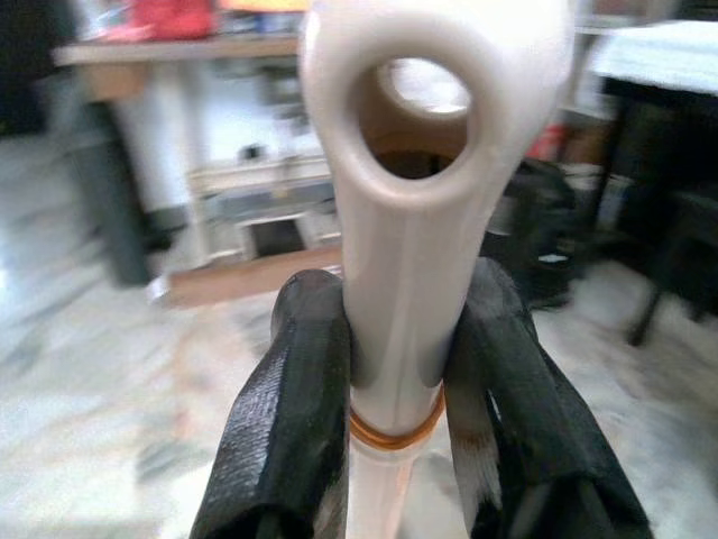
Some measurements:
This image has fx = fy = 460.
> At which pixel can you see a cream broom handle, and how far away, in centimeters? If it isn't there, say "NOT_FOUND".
column 410, row 225, 6.2cm
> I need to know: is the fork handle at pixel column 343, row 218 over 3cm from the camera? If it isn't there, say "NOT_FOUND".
NOT_FOUND
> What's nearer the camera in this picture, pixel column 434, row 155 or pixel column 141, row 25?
Pixel column 434, row 155.
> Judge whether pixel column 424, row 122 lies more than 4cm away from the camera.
Yes.
